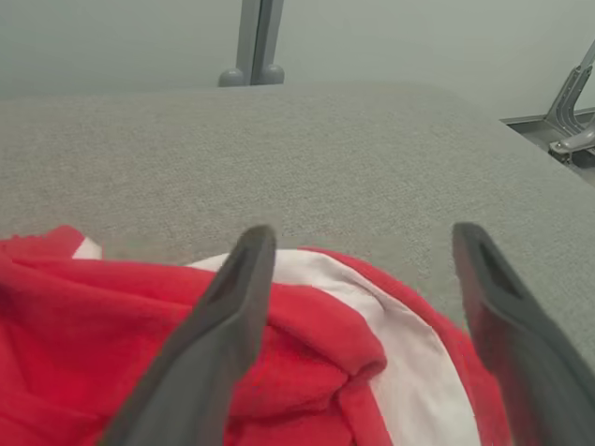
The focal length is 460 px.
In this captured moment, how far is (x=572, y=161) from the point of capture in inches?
45.68

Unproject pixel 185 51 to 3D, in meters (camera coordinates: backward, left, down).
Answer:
(-0.674, 0.158, -0.244)

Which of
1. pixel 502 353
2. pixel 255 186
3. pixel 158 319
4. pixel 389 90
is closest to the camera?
pixel 502 353

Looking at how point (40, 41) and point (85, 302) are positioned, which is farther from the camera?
point (40, 41)

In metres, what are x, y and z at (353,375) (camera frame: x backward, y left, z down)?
(-0.189, -0.023, 0.062)

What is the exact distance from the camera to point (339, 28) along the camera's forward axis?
0.77m

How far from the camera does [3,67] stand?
0.59 m

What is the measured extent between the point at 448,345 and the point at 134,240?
6.53 inches

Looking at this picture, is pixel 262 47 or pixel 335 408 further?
pixel 262 47

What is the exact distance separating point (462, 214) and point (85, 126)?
0.890 ft

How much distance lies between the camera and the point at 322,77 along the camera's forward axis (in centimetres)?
82.4

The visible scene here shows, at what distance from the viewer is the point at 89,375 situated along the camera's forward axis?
151mm

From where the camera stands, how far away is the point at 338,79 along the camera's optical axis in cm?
84.2

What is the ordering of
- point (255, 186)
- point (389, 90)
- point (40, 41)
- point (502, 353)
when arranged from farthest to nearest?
1. point (40, 41)
2. point (389, 90)
3. point (255, 186)
4. point (502, 353)

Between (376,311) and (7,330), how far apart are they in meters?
0.12

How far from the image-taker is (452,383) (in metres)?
0.18

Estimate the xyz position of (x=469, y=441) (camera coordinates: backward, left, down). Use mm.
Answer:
(-177, -68, 88)

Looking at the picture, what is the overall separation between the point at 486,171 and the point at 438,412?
26.2 cm

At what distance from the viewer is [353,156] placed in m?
0.36

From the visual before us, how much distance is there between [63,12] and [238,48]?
0.23 metres

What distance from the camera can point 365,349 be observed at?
0.17 metres

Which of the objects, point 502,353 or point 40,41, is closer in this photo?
point 502,353

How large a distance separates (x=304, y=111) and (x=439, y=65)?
2.087 feet
